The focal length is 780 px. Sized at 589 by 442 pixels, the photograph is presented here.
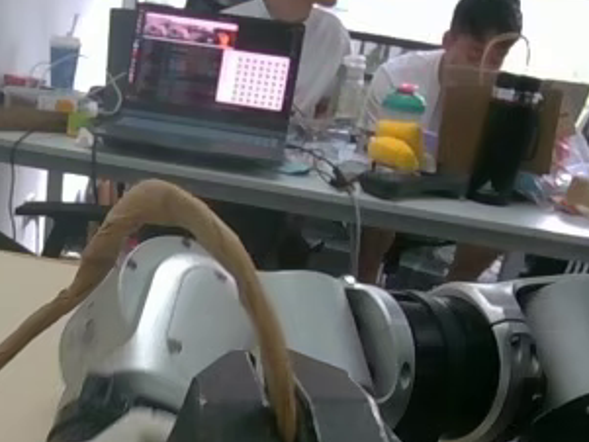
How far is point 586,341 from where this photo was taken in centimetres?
32.4

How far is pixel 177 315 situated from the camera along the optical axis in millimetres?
201

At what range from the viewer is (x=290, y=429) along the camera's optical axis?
74 mm

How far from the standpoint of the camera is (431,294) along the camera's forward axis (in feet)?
1.102

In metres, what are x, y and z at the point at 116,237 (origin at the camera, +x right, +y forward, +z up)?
(-0.026, 0.112, -0.002)

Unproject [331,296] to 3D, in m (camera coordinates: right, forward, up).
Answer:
(0.013, 0.289, -0.028)

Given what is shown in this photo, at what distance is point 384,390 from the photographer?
28.6 cm

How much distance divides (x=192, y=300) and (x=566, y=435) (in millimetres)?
189

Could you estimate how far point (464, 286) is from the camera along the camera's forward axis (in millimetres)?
339

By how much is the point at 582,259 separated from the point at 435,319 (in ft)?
3.268

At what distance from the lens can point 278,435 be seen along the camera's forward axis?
0.073 meters

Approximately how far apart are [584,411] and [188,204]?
0.265 m

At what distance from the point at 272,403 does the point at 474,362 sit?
247 mm

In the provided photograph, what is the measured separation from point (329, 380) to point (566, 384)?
259 mm

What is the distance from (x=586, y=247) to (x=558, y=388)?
3.176 feet

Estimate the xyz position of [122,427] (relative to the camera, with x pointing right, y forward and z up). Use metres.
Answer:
(-0.038, 0.164, -0.046)

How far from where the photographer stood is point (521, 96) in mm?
1367

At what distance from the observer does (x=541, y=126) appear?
138.8 centimetres
